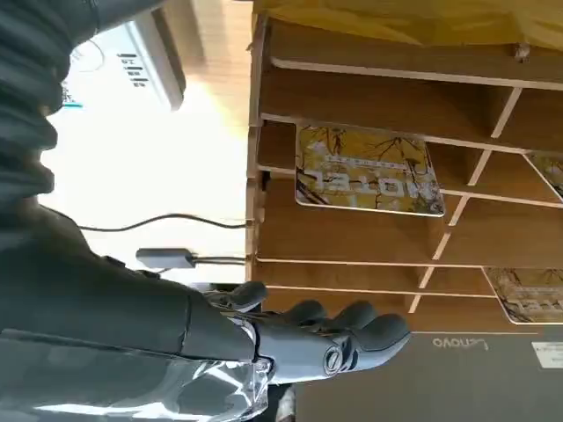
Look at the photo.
[request] Point to any cards, then give the depth in metres.
[reply] column 369, row 168, 0.139 m
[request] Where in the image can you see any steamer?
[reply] I don't see the steamer anywhere in the frame.
